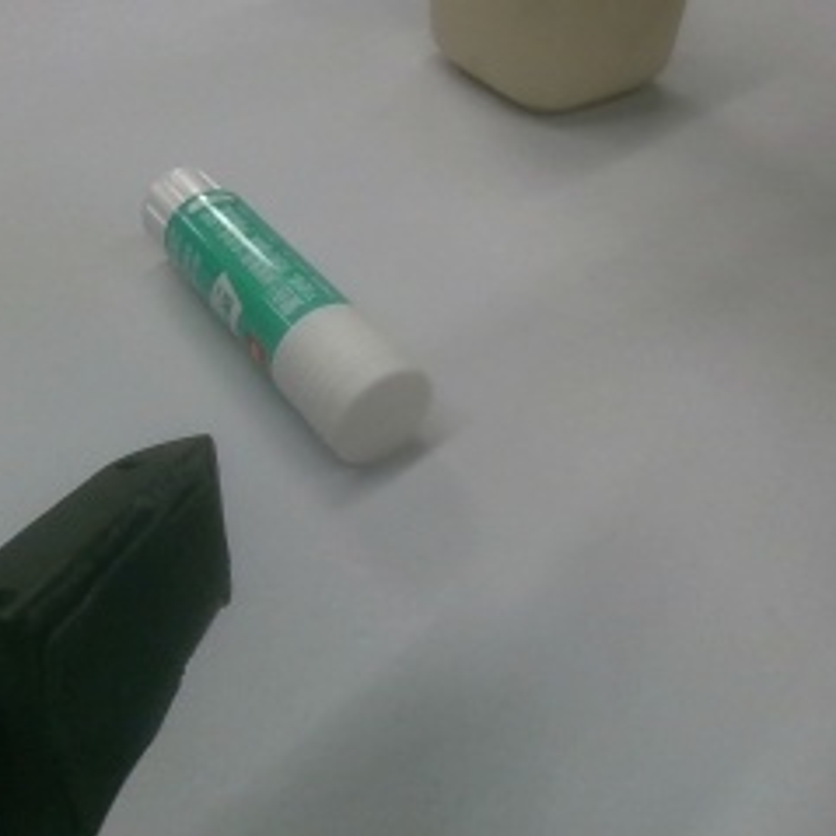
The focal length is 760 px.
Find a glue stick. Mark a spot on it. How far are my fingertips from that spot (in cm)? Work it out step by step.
Where the fingertips would meet: at (551, 470), depth ≈ 11.4 cm
Glue stick: at (348, 383), depth ≈ 15.7 cm
Ahead = object depth - fingertip depth = 15.7 - 11.4 = 4.3 cm
Right of the fingertips ≈ -3.8 cm
Down from the fingertips ≈ -1.5 cm
Distance = sqrt(ahead^2 + right^2 + down^2) = sqrt(4.3^2 + (-3.8)^2 + (-1.5)^2) = 5.9 cm
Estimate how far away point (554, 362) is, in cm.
20.0
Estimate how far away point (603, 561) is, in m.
0.160
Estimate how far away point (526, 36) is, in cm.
26.5
